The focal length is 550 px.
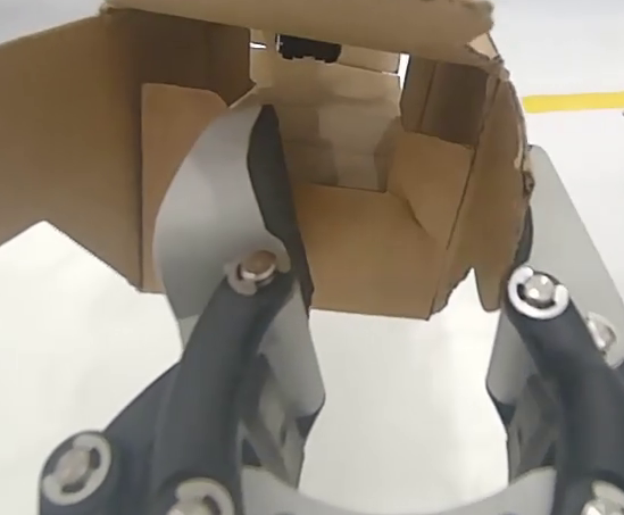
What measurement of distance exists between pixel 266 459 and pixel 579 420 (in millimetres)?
43

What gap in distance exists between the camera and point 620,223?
1221 millimetres

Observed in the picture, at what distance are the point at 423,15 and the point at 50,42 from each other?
2.53 inches

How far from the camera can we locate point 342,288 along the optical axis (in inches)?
5.95

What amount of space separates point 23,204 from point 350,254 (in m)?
0.07

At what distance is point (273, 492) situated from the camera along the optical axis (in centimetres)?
7.0

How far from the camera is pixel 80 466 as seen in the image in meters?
0.07

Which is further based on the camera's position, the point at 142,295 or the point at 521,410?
the point at 142,295

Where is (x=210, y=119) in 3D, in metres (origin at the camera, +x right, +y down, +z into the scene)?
(-0.022, -0.029, 0.118)

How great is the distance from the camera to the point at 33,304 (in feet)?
1.24

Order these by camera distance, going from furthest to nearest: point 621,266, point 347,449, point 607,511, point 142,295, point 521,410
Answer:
point 621,266, point 142,295, point 347,449, point 521,410, point 607,511

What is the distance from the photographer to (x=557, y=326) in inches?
3.05

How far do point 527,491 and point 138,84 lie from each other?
10.4 cm

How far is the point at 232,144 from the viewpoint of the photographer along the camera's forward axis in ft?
0.35

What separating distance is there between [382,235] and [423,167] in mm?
22

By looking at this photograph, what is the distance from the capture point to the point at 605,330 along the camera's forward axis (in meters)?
0.08

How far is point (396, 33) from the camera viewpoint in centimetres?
9.3

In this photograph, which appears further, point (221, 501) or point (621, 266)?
point (621, 266)

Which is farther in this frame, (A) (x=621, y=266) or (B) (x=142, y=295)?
(A) (x=621, y=266)

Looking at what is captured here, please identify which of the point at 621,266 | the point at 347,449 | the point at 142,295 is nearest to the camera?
the point at 347,449

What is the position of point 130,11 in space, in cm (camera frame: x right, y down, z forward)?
(-3.6, -4.8, 10.7)

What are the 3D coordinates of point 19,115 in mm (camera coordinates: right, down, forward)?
(-49, -24, 97)
